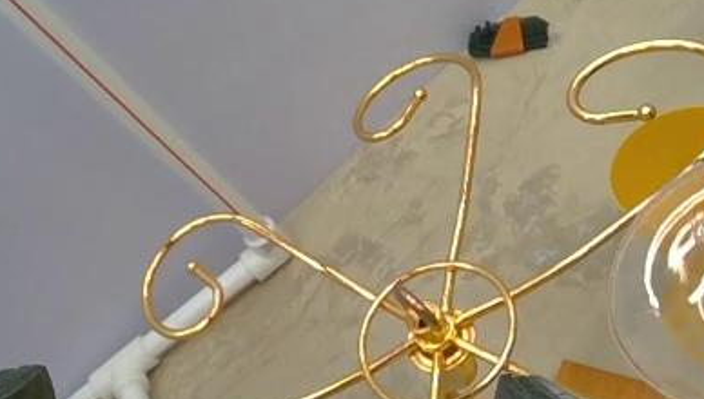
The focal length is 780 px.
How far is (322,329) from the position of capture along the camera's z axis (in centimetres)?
69.1

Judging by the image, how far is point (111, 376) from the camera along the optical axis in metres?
0.733

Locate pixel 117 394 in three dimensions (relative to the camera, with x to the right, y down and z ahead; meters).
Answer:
(-0.225, 0.186, 0.723)

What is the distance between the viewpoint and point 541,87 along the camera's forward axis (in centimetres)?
73.5

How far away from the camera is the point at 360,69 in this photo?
0.756 metres

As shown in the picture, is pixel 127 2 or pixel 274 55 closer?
pixel 127 2

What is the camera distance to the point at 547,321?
0.600 m

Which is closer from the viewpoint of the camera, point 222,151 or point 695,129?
point 695,129

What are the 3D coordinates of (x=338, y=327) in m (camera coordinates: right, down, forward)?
(-0.013, 0.113, 0.685)

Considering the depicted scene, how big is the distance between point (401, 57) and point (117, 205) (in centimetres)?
30.9

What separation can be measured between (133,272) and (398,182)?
26.6cm

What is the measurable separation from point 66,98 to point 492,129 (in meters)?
0.376

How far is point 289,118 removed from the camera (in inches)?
29.21

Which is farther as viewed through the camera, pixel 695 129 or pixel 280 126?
pixel 280 126

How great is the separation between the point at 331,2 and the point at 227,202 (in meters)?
0.200

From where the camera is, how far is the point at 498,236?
663mm

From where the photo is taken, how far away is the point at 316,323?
27.46 inches

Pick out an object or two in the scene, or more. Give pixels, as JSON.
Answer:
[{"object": "wine glass rack", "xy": [438, 336]}]
